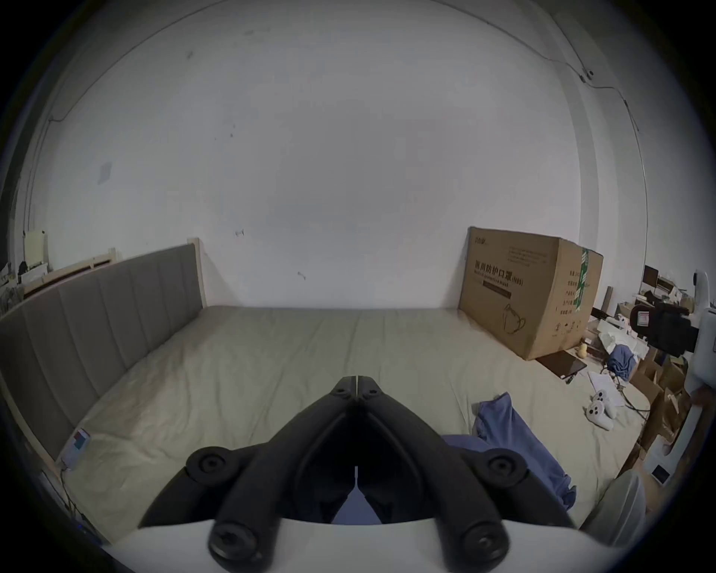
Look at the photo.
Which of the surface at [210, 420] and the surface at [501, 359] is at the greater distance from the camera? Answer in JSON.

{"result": "surface at [501, 359]"}

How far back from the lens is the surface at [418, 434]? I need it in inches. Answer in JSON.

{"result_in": 2.4}

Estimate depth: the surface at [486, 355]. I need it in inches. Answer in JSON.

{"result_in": 27.5}

